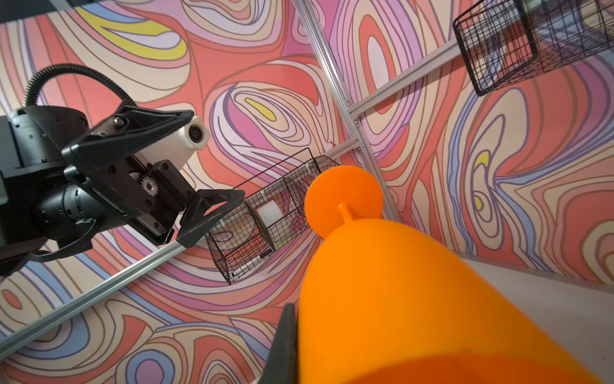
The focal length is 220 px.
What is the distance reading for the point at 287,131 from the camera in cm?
66.1

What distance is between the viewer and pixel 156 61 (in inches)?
21.56

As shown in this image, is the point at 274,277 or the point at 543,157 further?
the point at 274,277

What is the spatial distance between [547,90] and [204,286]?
78.8 centimetres

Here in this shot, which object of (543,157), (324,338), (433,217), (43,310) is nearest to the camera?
(324,338)

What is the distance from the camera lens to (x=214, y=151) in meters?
0.590

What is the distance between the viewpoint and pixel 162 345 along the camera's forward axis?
0.536m

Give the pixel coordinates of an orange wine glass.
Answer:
(398, 299)

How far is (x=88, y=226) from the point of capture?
20.4 cm

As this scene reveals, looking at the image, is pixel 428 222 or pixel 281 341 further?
pixel 428 222

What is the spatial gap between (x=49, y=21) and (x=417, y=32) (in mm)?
815

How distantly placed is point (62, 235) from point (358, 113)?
678mm

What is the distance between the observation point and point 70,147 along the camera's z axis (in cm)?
15.2

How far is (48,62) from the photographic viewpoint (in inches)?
18.87

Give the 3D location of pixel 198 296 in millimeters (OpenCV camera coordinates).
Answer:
(-252, 257, 566)

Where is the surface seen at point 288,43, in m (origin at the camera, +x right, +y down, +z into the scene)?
(-0.017, -0.432, 0.668)

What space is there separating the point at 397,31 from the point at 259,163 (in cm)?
45.7

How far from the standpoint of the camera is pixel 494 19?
1.079 feet
